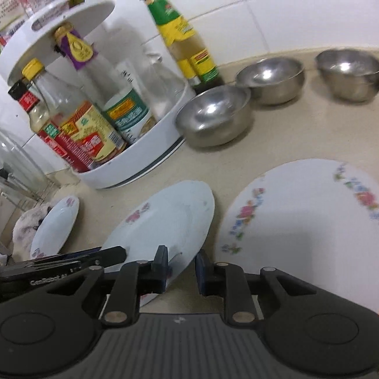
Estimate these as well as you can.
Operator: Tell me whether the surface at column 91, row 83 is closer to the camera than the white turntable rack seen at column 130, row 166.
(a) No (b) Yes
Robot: b
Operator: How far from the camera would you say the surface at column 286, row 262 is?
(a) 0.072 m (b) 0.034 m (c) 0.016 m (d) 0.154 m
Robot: d
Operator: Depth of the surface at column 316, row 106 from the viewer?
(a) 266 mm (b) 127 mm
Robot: a
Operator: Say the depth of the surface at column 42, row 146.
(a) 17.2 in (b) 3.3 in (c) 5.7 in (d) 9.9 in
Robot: a
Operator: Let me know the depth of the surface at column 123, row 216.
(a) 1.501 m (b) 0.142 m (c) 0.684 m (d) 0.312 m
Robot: d
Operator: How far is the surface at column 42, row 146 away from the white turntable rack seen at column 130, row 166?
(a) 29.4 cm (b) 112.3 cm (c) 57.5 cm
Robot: a
